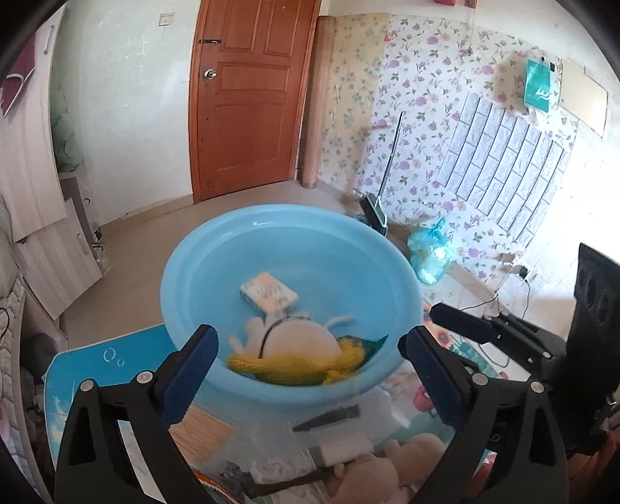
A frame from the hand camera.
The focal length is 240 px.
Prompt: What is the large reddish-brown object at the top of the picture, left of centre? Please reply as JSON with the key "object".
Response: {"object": "door"}

Prompt: What is the direct line distance between the point at <267, 295> and the surface at <197, 189>? Answer in m. A rough figure will do. Tell me briefly.
Response: That's roughly 1.45 m.

Prompt: Tell me: the surface at <286, 302> or the surface at <197, 189>, which is nearer the camera? Tell me briefly.
Response: Looks like the surface at <286, 302>.

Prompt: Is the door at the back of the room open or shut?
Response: The door is shut.

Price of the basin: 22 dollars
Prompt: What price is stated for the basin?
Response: 22 dollars

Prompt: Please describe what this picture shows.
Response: The picture shows a room seen from behind a black gripper, with a light blue basin holding soft toys and a small box in the centre, assorted items in front of it, and a door and floral wall covering in the background.

Prompt: Camera distance of the light blue basin at <217, 248>? Answer in m. A rough figure will do. Tell me briefly.
Response: Looks like 0.26 m.

